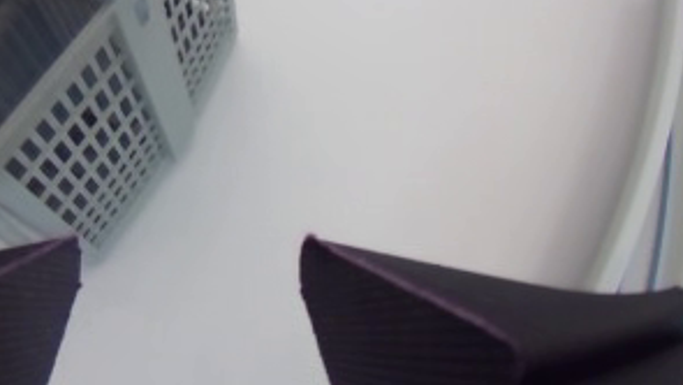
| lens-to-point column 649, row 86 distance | 28.3 centimeters |
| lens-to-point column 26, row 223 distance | 14.8 centimeters |
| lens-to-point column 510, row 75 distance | 27.6 centimeters |
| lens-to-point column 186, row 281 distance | 22.1 centimeters |
